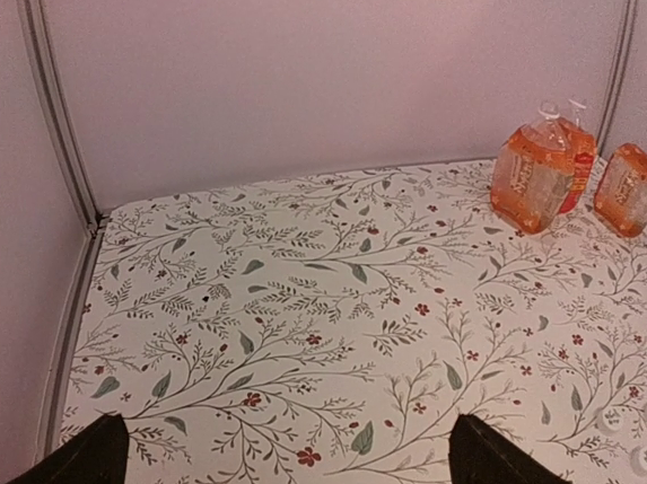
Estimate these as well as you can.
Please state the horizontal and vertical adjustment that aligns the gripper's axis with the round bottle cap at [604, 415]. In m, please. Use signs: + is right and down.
0.321, 0.184
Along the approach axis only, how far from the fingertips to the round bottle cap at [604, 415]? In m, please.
0.110
